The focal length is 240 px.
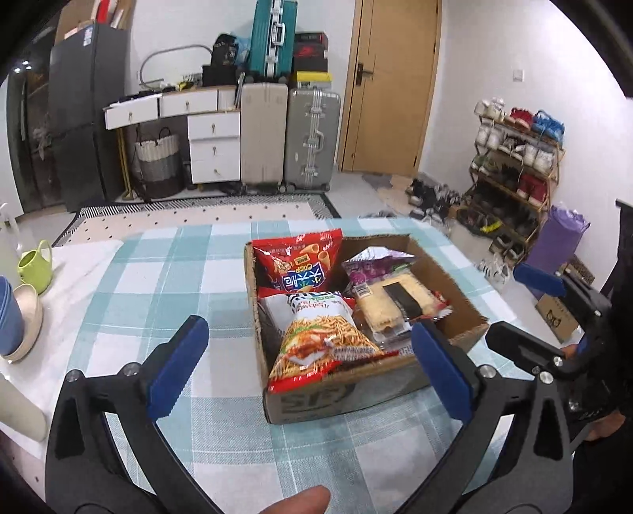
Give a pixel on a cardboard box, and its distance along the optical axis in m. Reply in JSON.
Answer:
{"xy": [340, 395], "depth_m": 0.189}

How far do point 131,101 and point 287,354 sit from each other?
2167 mm

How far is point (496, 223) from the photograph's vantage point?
129.3 cm

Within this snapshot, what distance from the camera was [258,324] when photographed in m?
0.197

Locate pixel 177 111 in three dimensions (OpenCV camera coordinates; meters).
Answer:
(-1.048, -1.060, 1.459)

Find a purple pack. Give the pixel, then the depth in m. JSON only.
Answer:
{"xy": [372, 263], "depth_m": 0.290}

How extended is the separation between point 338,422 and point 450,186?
3.227 meters

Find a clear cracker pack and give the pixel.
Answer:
(390, 303)

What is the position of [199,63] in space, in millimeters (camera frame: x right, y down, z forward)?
(-1061, -1729, 1605)

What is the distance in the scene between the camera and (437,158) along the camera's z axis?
294.1cm

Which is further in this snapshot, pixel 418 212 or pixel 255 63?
pixel 418 212

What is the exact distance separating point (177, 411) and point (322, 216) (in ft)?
5.504

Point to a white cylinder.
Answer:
(20, 411)

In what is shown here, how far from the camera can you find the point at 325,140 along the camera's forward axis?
1909mm

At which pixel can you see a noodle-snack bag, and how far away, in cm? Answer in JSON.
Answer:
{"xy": [321, 336], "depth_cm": 16.8}

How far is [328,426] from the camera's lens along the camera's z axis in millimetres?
231

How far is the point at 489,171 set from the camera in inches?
67.92

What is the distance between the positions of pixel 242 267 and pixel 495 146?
2.237 meters

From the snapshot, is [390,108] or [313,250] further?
[390,108]

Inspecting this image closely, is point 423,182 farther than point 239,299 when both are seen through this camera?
Yes

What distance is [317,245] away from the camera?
279mm

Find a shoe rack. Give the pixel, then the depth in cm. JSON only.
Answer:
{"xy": [514, 174], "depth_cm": 149.9}

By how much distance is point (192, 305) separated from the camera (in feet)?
1.177
